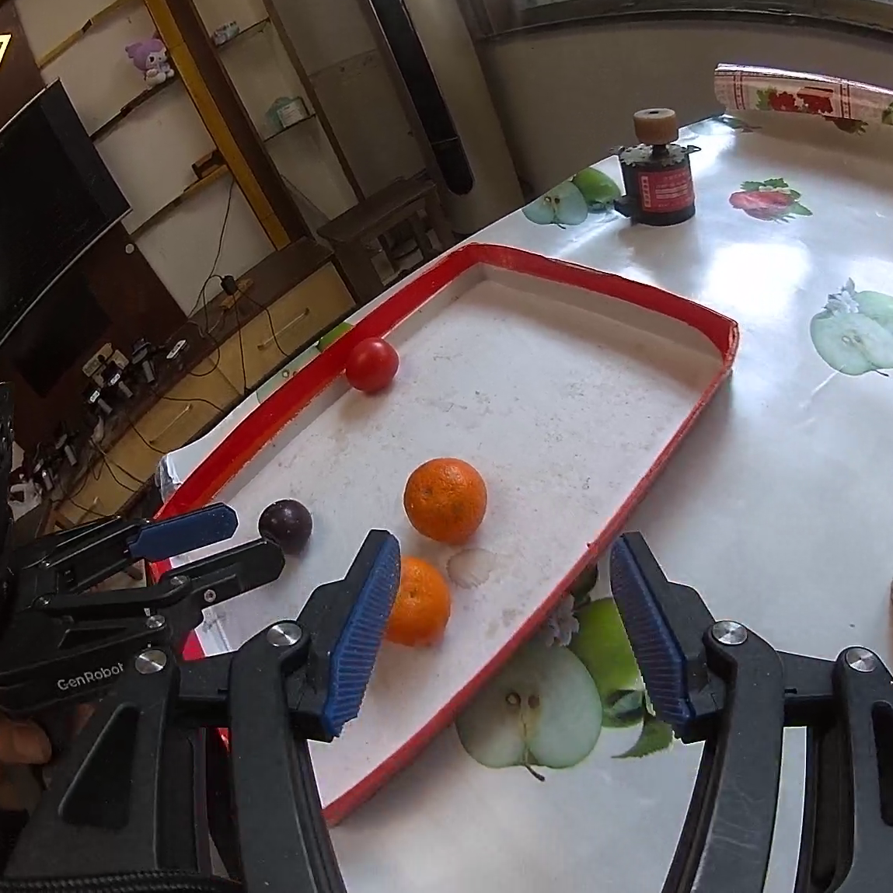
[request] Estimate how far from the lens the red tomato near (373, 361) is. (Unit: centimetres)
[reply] about 28 centimetres
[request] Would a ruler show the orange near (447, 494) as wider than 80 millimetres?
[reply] no
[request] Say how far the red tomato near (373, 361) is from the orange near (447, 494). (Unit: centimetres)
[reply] about 12 centimetres
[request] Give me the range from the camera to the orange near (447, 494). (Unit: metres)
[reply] about 0.19 metres
